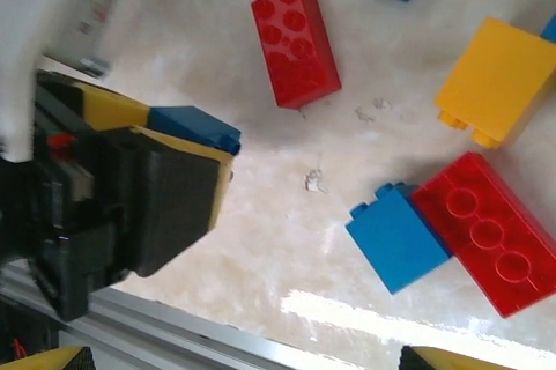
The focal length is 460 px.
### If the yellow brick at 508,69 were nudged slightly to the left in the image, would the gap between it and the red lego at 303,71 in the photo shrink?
Yes

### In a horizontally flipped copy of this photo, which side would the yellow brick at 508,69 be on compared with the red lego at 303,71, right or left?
Left

